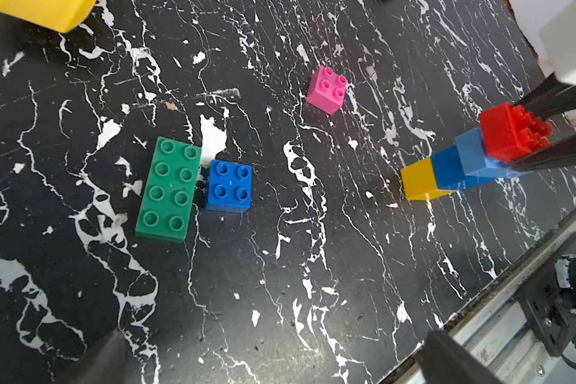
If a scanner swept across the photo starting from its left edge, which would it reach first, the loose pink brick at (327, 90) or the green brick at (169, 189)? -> the green brick
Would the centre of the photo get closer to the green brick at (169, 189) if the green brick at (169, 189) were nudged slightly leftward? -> no
